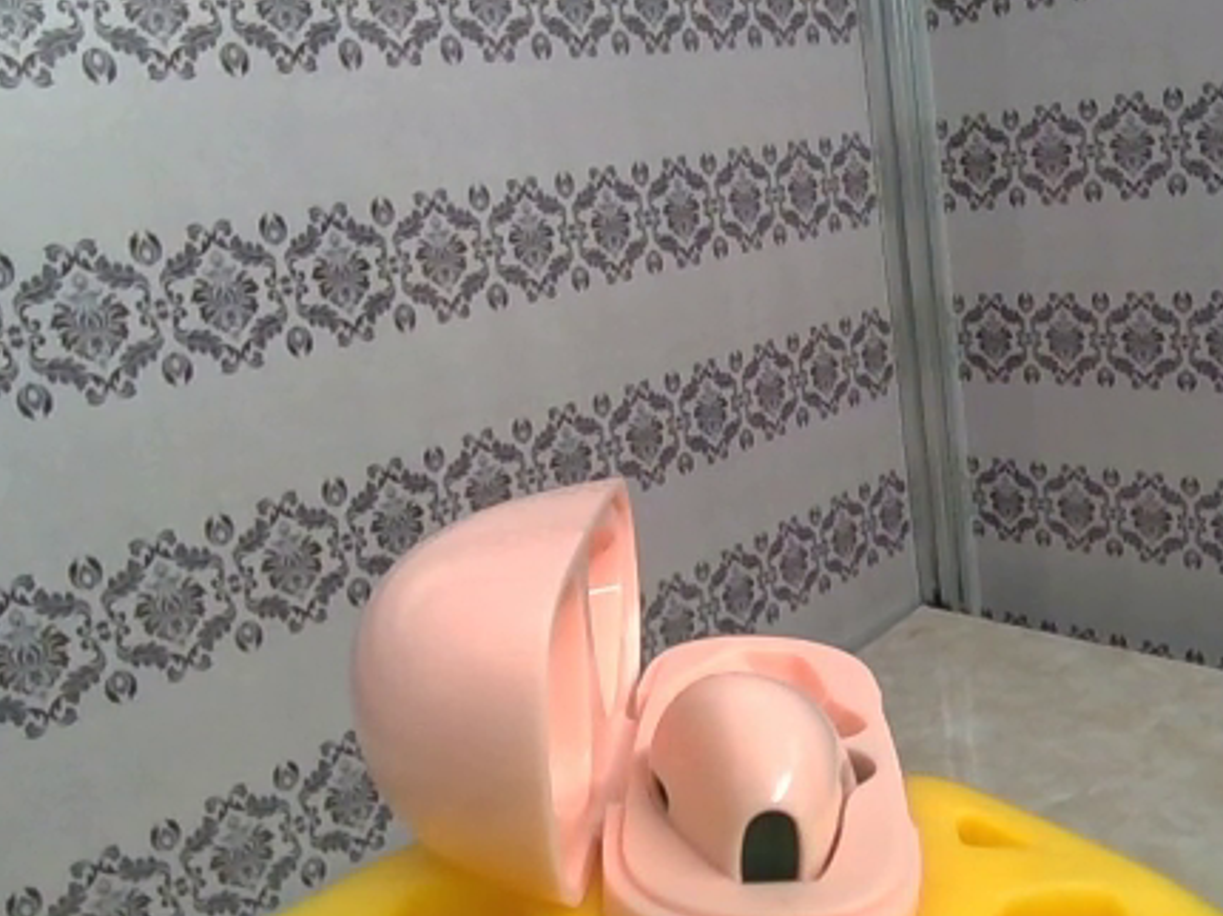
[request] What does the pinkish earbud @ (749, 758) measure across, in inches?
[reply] Around 0.5in
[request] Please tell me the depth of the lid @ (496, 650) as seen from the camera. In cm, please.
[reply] Around 6.6cm
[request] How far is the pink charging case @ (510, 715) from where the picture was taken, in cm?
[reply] Around 6.4cm
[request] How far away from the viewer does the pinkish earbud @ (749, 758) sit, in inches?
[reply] Around 2.7in
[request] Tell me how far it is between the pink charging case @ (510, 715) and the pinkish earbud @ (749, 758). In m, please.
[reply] Around 0.015m
